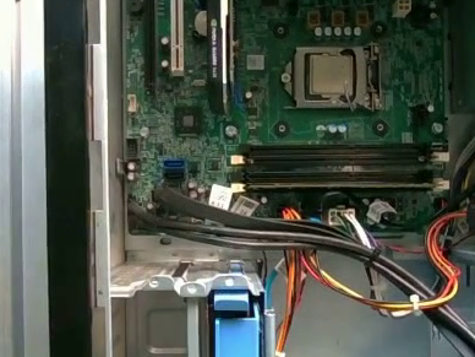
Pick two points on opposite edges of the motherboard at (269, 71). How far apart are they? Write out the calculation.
True size: about 24.3 cm
Opposite edges: (125, 73), (443, 70)
Size in the image = sqrt((443 - 125)^2 + (73 - 70)^2) = 318 px
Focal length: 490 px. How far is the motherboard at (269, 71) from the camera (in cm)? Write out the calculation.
Depth = focal length * true size / size in the image = 490 * 24.3 / 318 = 37.4 cm
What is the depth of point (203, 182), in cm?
37.1
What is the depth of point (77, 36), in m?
0.214
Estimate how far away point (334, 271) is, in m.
0.388
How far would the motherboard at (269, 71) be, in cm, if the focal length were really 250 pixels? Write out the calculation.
Depth = focal length * true size / size in the image = 250 * 24.3 / 318 = 19.1 cm
